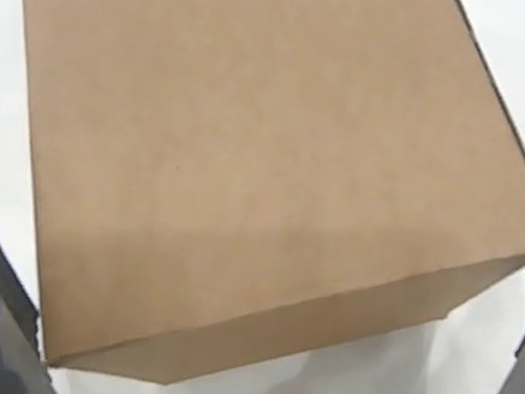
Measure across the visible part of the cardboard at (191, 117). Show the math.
Real span ~ 8.2 cm
Edge pixels: (31, 155), (478, 51)
Span in pixels = sqrt((478 - 31)**2 + (155 - 51)**2) = 459 px
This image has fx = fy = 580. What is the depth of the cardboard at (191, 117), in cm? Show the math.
Depth = focal length * real span / span in pixels = 580 * 8.2 / 459 = 10.4 cm
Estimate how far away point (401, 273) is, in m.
0.087
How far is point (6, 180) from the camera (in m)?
0.183
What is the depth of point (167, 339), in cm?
9.2
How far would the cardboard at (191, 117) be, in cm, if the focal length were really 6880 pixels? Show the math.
Depth = focal length * real span / span in pixels = 6880 * 8.2 / 459 = 122.9 cm
